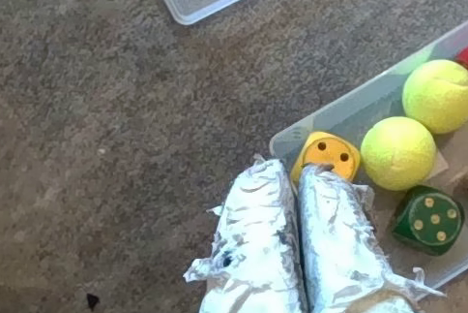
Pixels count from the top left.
Which way do you tap the dark green die @ (427,223), left or right in this view, to open the gap between it and the yellow die @ (341,150)?
A. left B. right
B
If the robot turns its camera a little to the right, does the dark green die @ (427,223) move toward the middle of the view?
A. yes B. no
A
